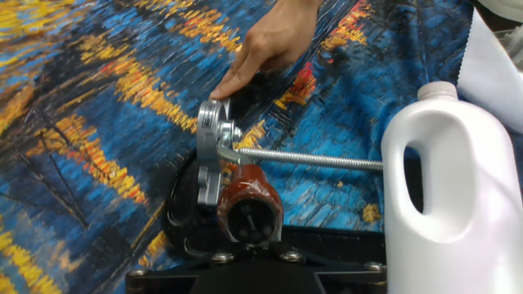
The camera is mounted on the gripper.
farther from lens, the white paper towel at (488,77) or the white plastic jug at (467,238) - The white paper towel.
